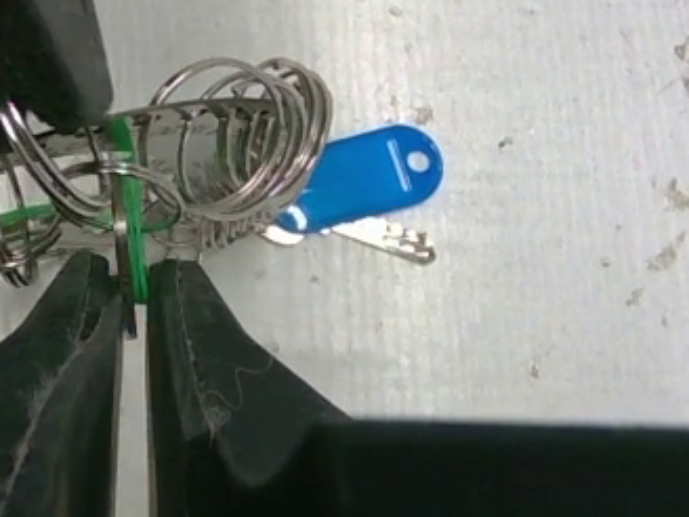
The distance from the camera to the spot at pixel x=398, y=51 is 25.5 cm.
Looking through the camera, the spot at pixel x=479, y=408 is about 24.9 cm away.
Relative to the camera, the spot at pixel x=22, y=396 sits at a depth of 8.4 cm.
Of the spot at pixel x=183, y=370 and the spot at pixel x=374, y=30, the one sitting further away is the spot at pixel x=374, y=30.
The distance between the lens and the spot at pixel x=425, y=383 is 24.8 cm.
